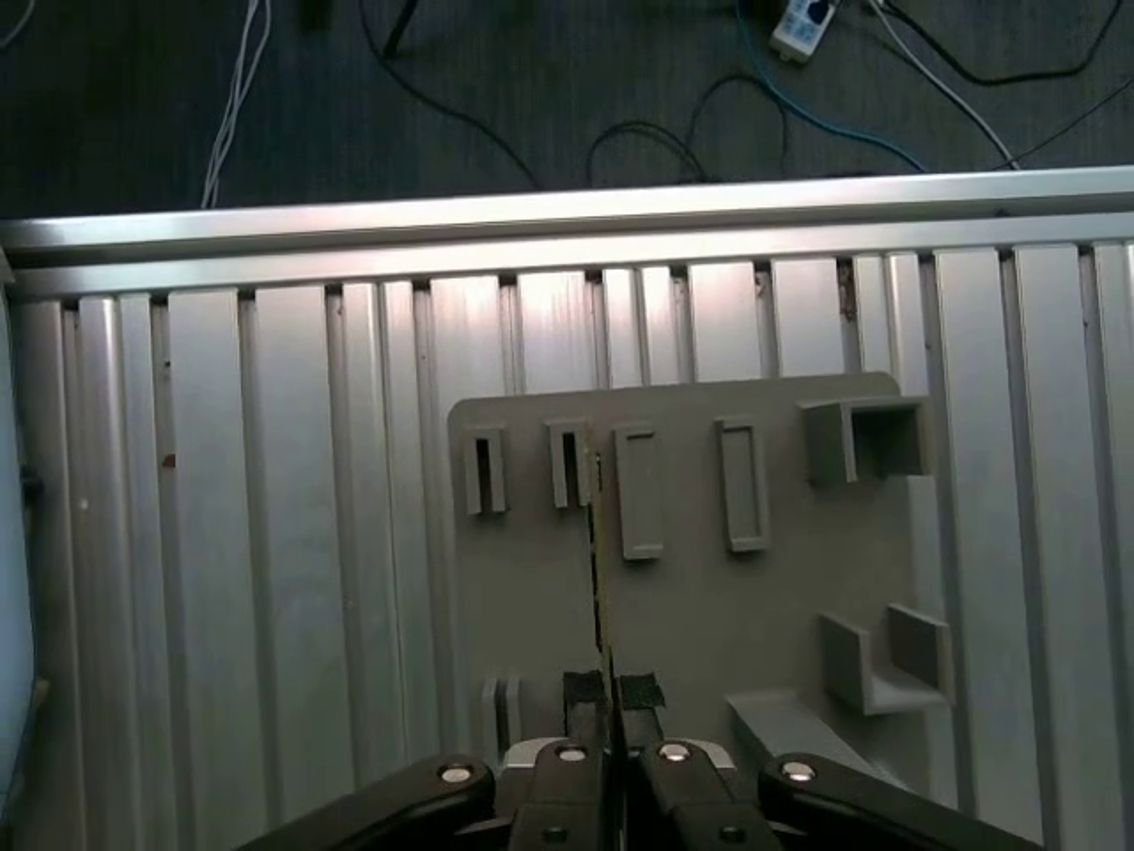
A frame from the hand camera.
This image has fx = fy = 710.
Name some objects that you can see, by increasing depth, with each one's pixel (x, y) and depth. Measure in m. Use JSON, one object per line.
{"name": "gray plastic board", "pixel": [723, 557], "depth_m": 0.315}
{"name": "white cable", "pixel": [243, 78], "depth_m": 1.175}
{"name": "black cable", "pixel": [649, 130], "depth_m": 1.196}

